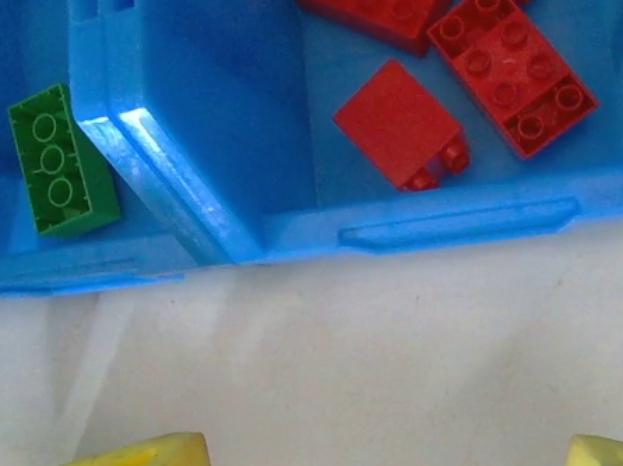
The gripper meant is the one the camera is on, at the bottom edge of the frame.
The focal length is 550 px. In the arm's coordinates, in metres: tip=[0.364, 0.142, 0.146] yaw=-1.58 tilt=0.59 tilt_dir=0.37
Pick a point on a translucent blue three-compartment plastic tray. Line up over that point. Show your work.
Translucent blue three-compartment plastic tray: at (207, 84)
Going straight down, the gripper lands at: (465, 373)
Gap right in the picture ≈ -0.067 m
Gap up in the picture ≈ 0.092 m
Picture right, in the arm's axes = (cos(yaw), sin(yaw)) = (cos(-1.58), sin(-1.58)) = (-0.009, -1.000)
Picture up, in the arm's axes = (-sin(yaw), cos(yaw)) = (1.000, -0.009)
Move = gap right · picture right + gap up · picture up = -0.067 · (-0.009, -1.000) + 0.092 · (1.000, -0.009) = (0.093, 0.066) m
Target = tip + move = (0.364, 0.142) + (0.093, 0.066) = (0.457, 0.208) m
Length of the move = √(0.093² + 0.066²) = 0.114 m
Already lined up (within 0.02 m)? 0.114 ≥ 0.02, so no
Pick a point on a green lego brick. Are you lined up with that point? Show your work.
Green lego brick: at (67, 175)
Going straight down, the gripper lands at: (465, 373)
Gap right in the picture ≈ -0.176 m
Gap up in the picture ≈ 0.085 m
Picture right, in the arm's axes = (cos(yaw), sin(yaw)) = (cos(-1.58), sin(-1.58)) = (-0.009, -1.000)
Picture up, in the arm's axes = (-sin(yaw), cos(yaw)) = (1.000, -0.009)
Move = gap right · picture right + gap up · picture up = -0.176 · (-0.009, -1.000) + 0.085 · (1.000, -0.009) = (0.087, 0.175) m
Target = tip + move = (0.364, 0.142) + (0.087, 0.175) = (0.451, 0.317) m
Length of the move = √(0.087² + 0.175²) = 0.195 m
Lined up (within 0.02 m)? 0.195 ≥ 0.02, so no
